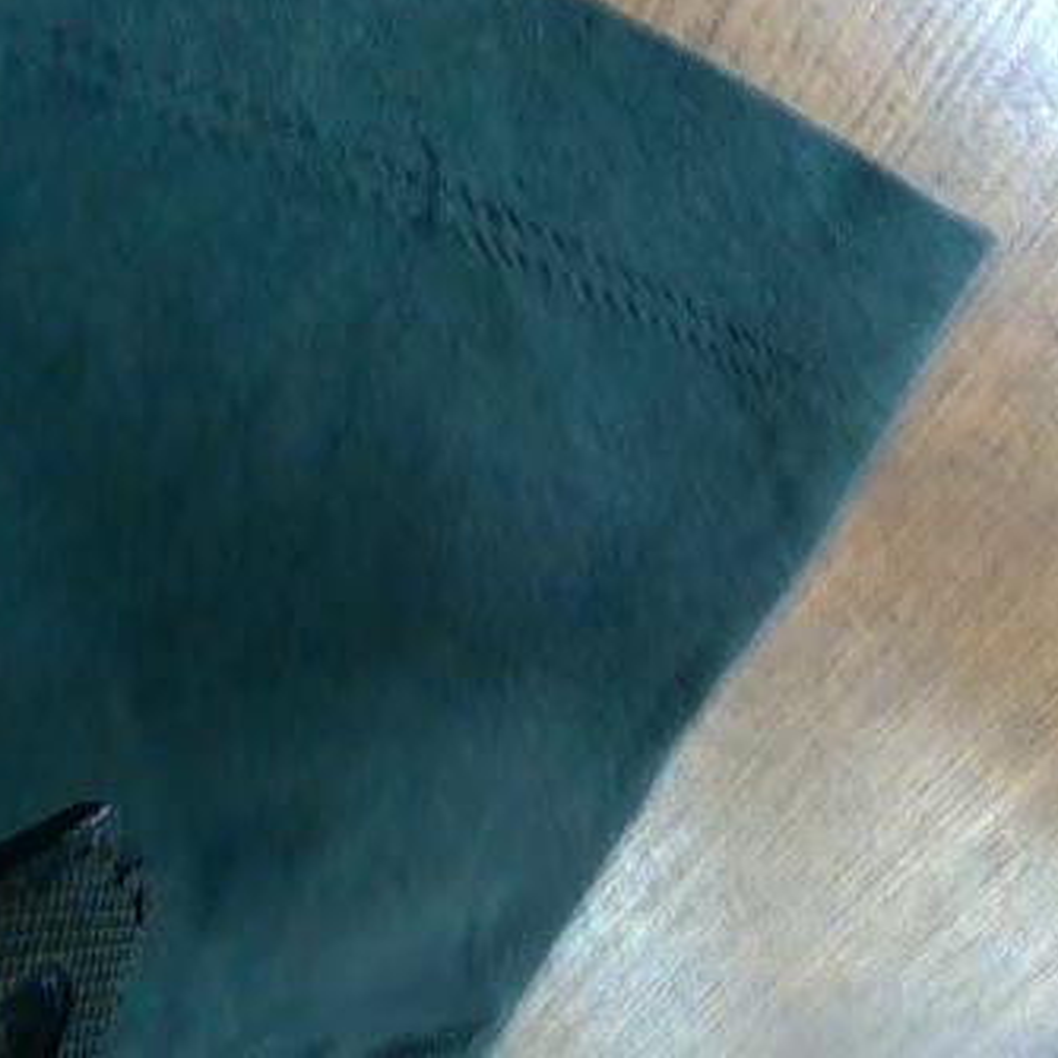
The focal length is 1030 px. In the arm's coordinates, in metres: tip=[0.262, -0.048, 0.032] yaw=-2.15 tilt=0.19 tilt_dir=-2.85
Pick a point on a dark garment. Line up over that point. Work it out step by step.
Dark garment: pixel (267, 340)
Where the gripper would land: (567, 586)
Offset right in the picture ≈ -0.030 m
Offset up in the picture ≈ 0.037 m
Picture right, in the arm's axes = (cos(yaw), sin(yaw)) = (cos(-2.15), sin(-2.15)) = (-0.547, -0.837)
Picture up, in the arm's axes = (-sin(yaw), cos(yaw)) = (0.837, -0.547)
Move = offset right · picture right + offset up · picture up = -0.030 · (-0.547, -0.837) + 0.037 · (0.837, -0.547) = (0.047, 0.005) m
New position = tip + move = (0.262, -0.048) + (0.047, 0.005) = (0.309, -0.043) m
Distance to move = √(0.047² + 0.005²) = 0.047 m
Lined up to begin with (within 0.02 m)? 0.047 ≥ 0.02, so no
